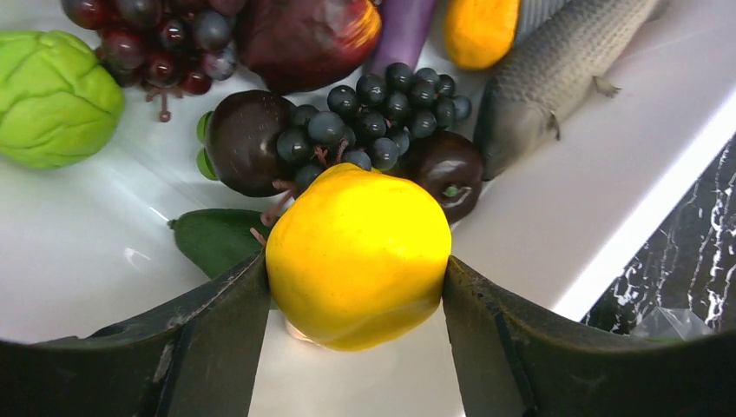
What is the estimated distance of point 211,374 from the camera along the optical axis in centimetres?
8.8

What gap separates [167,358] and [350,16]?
0.599ft

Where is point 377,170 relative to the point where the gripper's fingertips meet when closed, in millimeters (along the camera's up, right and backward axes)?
(46, 13, -95)

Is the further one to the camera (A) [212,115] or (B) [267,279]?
(A) [212,115]

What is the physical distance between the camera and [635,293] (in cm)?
37.8

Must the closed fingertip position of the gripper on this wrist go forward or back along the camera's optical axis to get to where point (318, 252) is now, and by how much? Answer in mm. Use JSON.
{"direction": "back", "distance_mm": 32}

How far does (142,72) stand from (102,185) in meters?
0.080

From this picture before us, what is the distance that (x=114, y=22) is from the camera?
0.596ft

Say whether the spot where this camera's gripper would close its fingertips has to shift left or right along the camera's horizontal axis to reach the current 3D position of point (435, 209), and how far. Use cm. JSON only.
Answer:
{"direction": "right", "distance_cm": 2.7}

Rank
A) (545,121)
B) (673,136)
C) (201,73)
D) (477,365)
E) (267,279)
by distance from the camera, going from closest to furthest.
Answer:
(477,365) → (267,279) → (673,136) → (201,73) → (545,121)

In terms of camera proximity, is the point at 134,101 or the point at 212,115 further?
the point at 134,101

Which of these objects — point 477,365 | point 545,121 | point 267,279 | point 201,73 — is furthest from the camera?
point 545,121

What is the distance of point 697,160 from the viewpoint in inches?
6.81

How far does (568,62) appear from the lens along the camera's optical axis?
227mm

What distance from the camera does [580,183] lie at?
0.691 ft

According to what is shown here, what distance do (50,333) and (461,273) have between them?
0.477ft

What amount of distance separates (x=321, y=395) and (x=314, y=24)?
212 mm

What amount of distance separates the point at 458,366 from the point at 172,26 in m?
0.207

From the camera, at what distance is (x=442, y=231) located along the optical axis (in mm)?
128

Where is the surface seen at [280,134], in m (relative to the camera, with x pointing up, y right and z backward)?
(0.043, -0.044, -0.207)

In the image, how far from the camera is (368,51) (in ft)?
0.703

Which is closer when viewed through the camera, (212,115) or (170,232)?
(212,115)

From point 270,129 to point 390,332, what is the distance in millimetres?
128

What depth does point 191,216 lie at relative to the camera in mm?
228

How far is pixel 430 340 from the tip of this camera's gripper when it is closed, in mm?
99

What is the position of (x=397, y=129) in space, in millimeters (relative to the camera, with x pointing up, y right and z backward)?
(53, 23, -241)

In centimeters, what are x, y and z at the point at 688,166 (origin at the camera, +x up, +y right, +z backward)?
(2.1, 15.3, -17.3)
